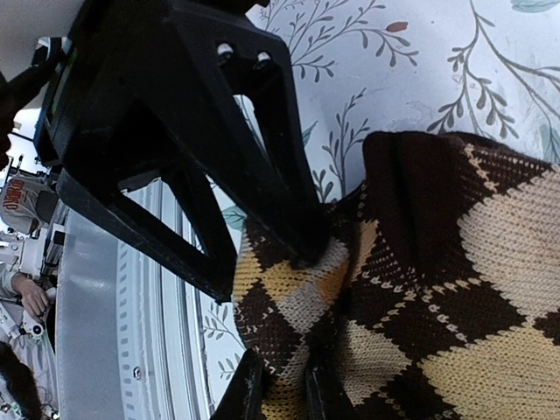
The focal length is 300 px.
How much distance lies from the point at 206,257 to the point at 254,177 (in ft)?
0.163

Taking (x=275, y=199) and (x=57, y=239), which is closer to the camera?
(x=275, y=199)

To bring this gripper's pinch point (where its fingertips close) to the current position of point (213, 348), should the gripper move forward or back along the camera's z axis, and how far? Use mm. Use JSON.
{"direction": "forward", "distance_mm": 45}

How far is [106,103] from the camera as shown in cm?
7.2

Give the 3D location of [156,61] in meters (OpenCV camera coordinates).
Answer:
(-0.028, -0.032, 0.056)

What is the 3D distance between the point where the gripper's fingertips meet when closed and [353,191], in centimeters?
6.4

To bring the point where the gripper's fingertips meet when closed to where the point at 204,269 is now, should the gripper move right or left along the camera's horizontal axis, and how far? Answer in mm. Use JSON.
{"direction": "left", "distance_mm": 29}

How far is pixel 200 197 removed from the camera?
0.399 ft

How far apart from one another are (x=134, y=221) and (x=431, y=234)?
3.60 inches

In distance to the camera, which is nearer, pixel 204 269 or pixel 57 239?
pixel 204 269

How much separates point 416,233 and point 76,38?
4.40 inches

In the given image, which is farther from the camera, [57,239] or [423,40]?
[57,239]

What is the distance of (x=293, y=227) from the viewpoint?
8.0 cm

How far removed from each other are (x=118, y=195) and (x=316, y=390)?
8.7 cm

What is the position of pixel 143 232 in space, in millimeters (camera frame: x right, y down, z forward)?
(-46, 8, 93)

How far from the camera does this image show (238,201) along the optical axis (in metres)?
0.077

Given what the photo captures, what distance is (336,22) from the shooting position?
145 mm

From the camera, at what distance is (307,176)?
0.096 meters

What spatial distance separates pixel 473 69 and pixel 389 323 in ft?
0.315

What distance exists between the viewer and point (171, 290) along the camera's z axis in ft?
0.578

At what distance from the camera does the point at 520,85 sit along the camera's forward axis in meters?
0.075

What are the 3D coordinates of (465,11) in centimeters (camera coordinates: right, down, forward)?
(8.0, -8.6, 9.4)

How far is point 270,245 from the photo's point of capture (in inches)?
3.56

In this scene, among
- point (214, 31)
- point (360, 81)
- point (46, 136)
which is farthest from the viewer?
point (360, 81)

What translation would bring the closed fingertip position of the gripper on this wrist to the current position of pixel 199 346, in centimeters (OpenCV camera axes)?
(-4.6, 2.3, 5.3)

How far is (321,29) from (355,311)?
5.92 inches

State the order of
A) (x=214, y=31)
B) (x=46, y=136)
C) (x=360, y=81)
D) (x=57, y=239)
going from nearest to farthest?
(x=214, y=31), (x=46, y=136), (x=360, y=81), (x=57, y=239)
